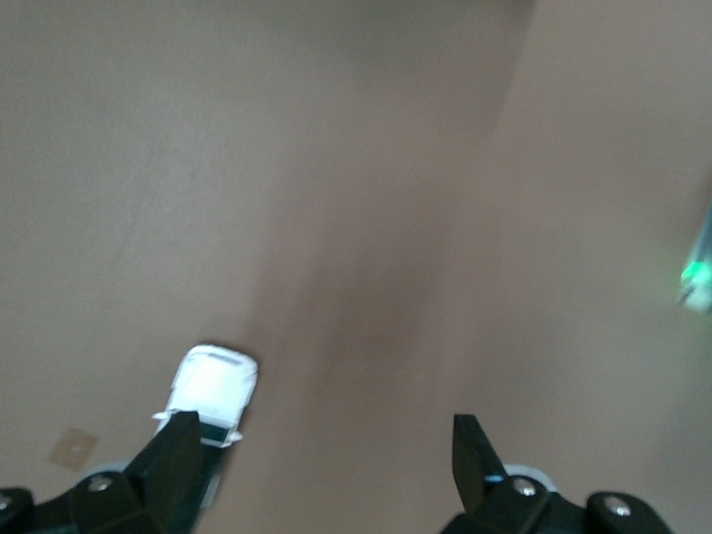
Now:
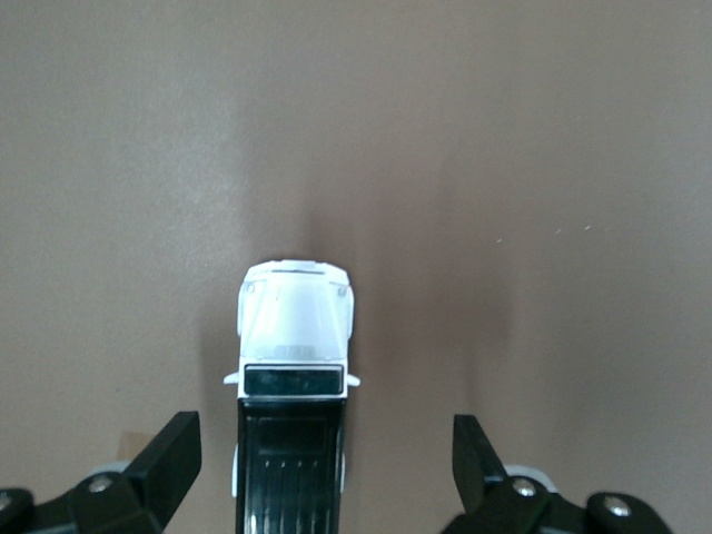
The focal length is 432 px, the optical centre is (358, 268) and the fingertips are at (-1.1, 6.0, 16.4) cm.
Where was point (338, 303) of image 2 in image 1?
[242, 386]
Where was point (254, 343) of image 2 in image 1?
[181, 397]
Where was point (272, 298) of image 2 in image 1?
[201, 371]
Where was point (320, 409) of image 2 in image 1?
[210, 450]
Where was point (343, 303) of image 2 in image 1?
[245, 386]
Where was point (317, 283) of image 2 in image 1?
[234, 369]
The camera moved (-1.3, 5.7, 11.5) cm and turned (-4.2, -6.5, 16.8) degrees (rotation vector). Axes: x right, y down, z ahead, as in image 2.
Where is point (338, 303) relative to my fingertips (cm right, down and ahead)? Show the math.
Match in image 1: (242, 386)
Lens distortion: small
With the camera's turn undone = (242, 386) rotated by (4.2, 6.5, -16.8) degrees = (327, 371)
Shift in y = 371 - 303 = 68 px
Pixels from centre = 371 - 268 = 103 px
Depth = (focal length · move down - pixels from centre · move ahead) / shift = (432 · 5.7 - 103 · 11.5) / 68 = (2462.4 - 1184.5) / 68 = 1277.9 / 68 = 18.8 cm
Right of the camera = (x - centre x) · depth / focal length = (338 - 358) · 18.8 / 432 = -0.9 cm
Down from the camera = (y - centre y) · depth / focal length = (303 - 268) · 18.8 / 432 = 1.5 cm
From the fingertips = (right, down, depth) - fingertips = (-0.9, 1.5, 18.8) - (-1.1, 6.0, 16.4) = (0.2, -4.5, 2.4) cm
Would closing now pinch that exact spot? no
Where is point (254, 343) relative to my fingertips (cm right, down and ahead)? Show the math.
Match in image 1: (181, 397)
Lens distortion: small
With the camera's turn undone = (181, 397) rotated by (4.2, 6.5, -16.8) degrees = (276, 396)
Shift in y = 396 - 343 = 53 px
Pixels from centre = 396 - 268 = 128 px
Depth = (focal length · move down - pixels from centre · move ahead) / shift = (432 · 5.7 - 128 · 11.5) / 53 = (2462.4 - 1472) / 53 = 990.4 / 53 = 18.7 cm
Right of the camera = (x - centre x) · depth / focal length = (254 - 358) · 18.7 / 432 = -4.5 cm
Down from the camera = (y - centre y) · depth / focal length = (343 - 268) · 18.7 / 432 = 3.2 cm
From the fingertips = (right, down, depth) - fingertips = (-4.5, 3.2, 18.7) - (-1.1, 6.0, 16.4) = (-3.4, -2.8, 2.3) cm
Would closing now pinch that exact spot? no
